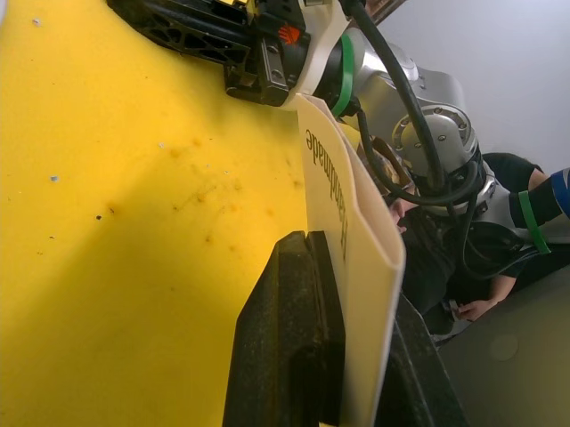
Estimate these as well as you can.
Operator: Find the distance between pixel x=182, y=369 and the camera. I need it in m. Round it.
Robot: roughly 0.12 meters
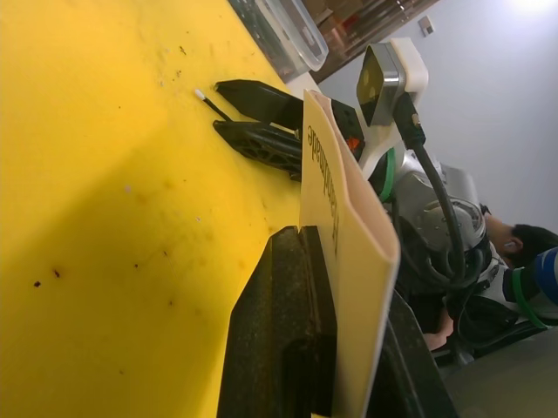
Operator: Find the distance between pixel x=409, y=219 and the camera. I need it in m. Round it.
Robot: roughly 0.29 meters
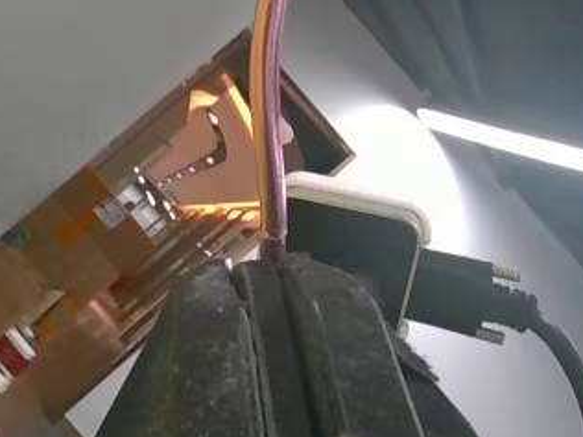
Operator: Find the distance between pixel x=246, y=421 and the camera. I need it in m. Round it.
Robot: roughly 0.06 meters
